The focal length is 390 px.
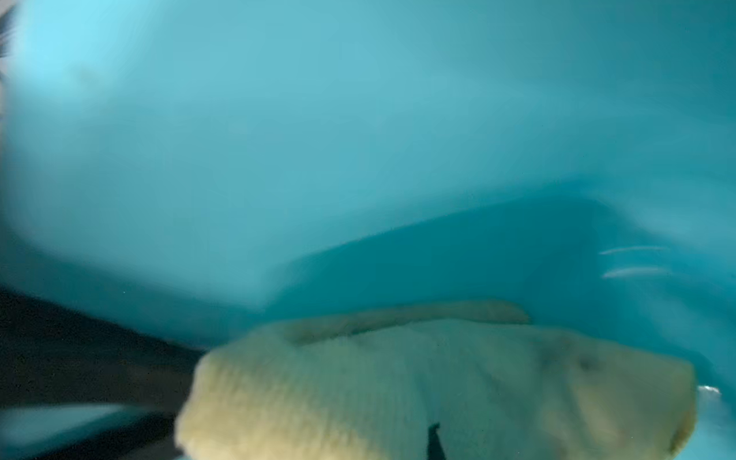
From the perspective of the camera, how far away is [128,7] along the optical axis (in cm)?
5.1

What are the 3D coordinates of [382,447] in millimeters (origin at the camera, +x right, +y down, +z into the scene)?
(3, 38, 72)

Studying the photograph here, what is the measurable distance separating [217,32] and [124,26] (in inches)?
0.42

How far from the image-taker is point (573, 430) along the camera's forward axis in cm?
10.9

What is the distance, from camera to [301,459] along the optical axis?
0.238 feet

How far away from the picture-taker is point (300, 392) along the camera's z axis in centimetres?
7.7

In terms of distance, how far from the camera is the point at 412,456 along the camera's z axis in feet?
0.239

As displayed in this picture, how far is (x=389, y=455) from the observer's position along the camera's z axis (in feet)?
0.235

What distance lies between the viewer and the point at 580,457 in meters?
0.107

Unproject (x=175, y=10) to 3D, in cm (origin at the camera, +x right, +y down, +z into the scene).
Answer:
(-2.3, -2.5, 5.2)

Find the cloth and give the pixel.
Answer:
(506, 410)

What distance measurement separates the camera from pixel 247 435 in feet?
0.243
